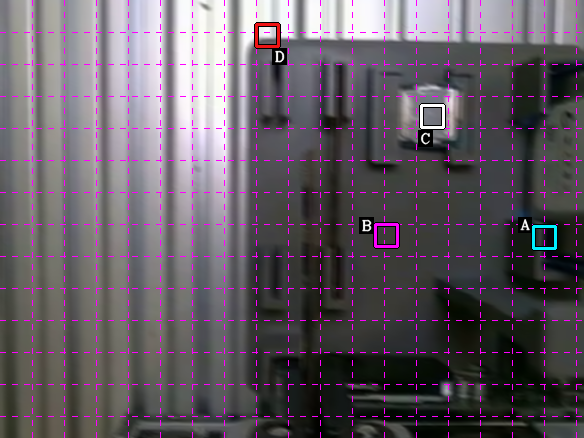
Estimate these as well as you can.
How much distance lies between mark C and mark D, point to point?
0.111 meters
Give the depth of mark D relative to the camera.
0.362 meters
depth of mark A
0.347 meters
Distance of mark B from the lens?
0.365 meters
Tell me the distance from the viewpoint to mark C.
0.355 meters
